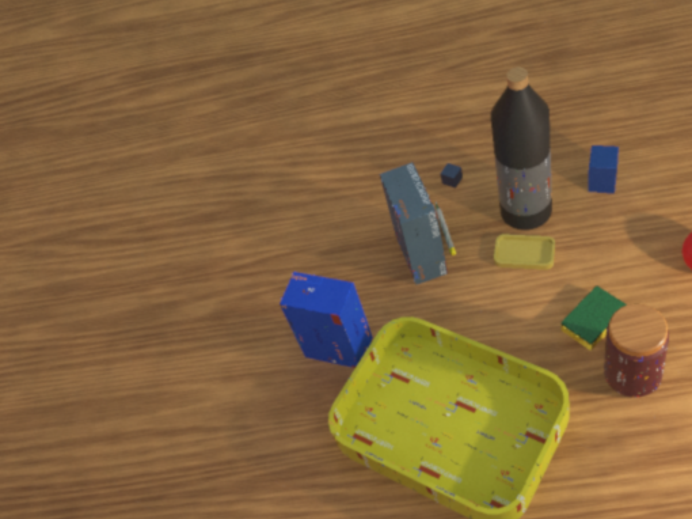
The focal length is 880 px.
more distant of the jar at pixel 635,351 / the spot at pixel 487,101 ... the spot at pixel 487,101
the box at pixel 326,318 z distance from camera ... 127 cm
farther item, the tray at pixel 524,252 vs the spot at pixel 46,25 ... the spot at pixel 46,25
the sponge at pixel 592,317 observed depth ... 132 cm
the tray at pixel 524,252 / the box at pixel 326,318 distance ... 38 cm
